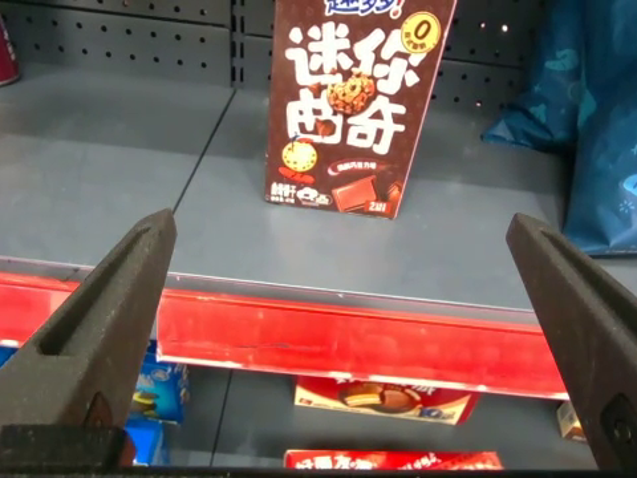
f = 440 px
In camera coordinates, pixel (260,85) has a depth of 423 millimeters.
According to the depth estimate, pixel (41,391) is 65 millimeters from the camera.
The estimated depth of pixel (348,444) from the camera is 556 millimeters.
